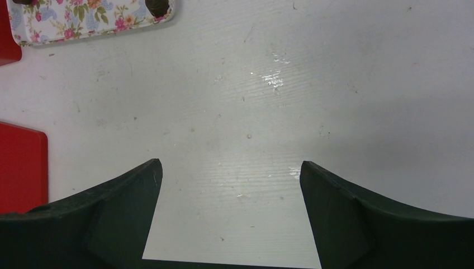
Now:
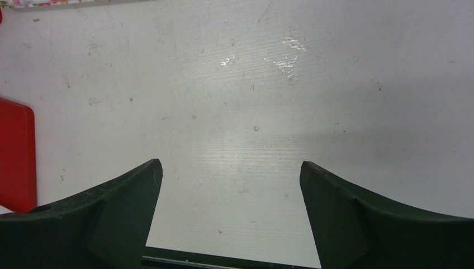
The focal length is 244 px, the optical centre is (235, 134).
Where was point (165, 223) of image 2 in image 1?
[169, 234]
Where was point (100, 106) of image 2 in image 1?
[107, 127]
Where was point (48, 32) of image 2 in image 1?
[61, 64]
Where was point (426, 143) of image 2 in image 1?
[404, 138]
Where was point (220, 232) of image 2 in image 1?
[222, 239]
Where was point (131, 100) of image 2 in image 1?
[135, 118]
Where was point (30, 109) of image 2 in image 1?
[44, 133]
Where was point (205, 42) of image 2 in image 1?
[199, 63]
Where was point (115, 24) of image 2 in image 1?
[120, 52]
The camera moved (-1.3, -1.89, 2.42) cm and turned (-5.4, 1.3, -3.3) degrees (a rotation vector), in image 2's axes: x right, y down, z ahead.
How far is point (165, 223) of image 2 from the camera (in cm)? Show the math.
Same point in image 1: (169, 234)
Lens distortion: small
Corrected for the turn = (169, 234) rotated by (5.4, -1.3, 3.3) degrees = (160, 205)
Disparity in y = 205 - 223 = -18 px
Pixels from centre = 205 - 134 = 71 px
Depth = (focal length * move down - pixels from centre * move ahead) / disparity = (244 * (-1.89) - 71 * 2.42) / (-18) = (-461.16 - 171.82) / (-18) = -632.98 / (-18) = 35.2 cm
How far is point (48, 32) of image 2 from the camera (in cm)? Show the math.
Same point in image 1: (61, 64)
Lens distortion: small
Corrected for the turn = (61, 64) rotated by (5.4, -1.3, 3.3) degrees = (51, 26)
Disparity in y = 26 - 32 = -6 px, too small to triangulate
Estimated depth: about 33.9 cm
